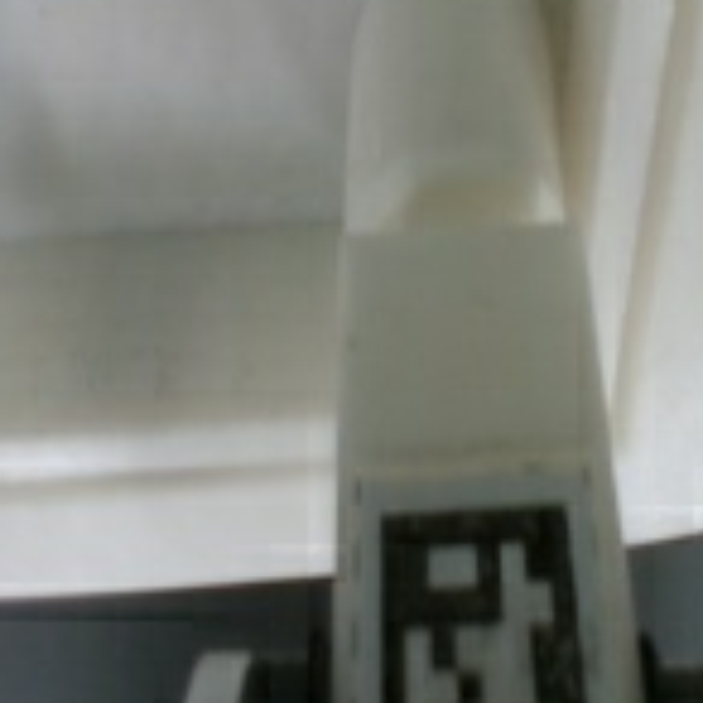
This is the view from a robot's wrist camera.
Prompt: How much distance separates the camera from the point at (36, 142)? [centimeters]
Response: Estimated at 13.7 centimeters.

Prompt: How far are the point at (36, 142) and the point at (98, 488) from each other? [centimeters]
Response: About 3.5 centimeters apart.

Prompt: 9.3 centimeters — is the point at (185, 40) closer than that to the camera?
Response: No

